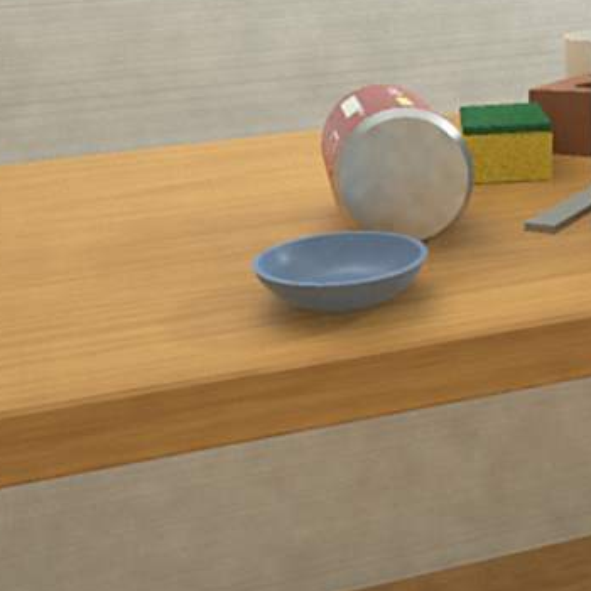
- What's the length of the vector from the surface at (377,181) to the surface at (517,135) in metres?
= 0.160
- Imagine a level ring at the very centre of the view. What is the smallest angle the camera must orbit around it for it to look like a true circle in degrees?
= 71
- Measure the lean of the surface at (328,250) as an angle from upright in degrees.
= 35
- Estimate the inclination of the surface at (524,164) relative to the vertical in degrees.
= 0
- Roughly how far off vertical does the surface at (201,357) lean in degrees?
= 90
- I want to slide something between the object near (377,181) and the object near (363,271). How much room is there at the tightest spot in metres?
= 0.025
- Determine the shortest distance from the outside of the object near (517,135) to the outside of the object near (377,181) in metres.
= 0.030
